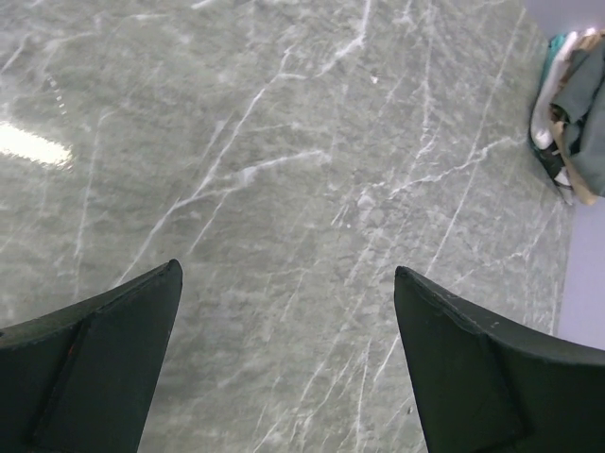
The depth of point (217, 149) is 28.9 cm.
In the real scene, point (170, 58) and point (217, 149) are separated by 7.2 cm, point to point.
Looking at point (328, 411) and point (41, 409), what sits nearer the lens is point (41, 409).
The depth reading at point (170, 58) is 26.6 cm.
